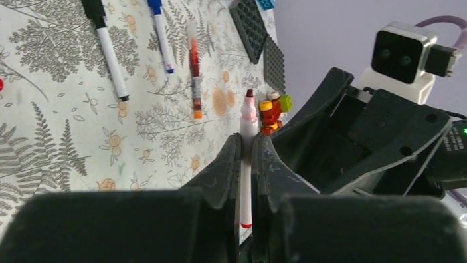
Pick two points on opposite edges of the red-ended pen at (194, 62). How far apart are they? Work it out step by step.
True size ≈ 14.4 cm
Edges: (191, 20), (198, 118)
Size in the image = √((198 − 191)² + (118 − 20)²) = 98 px
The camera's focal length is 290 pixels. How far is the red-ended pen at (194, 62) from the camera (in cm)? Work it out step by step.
Depth = focal length × true size ÷ size in the image = 290 × 14.4 ÷ 98 = 42.6 cm
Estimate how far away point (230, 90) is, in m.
0.51
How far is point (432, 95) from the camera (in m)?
0.71
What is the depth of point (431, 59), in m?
0.23
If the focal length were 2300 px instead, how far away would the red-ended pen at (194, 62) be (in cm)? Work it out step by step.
Depth = focal length × true size ÷ size in the image = 2300 × 14.4 ÷ 98 = 338.0 cm
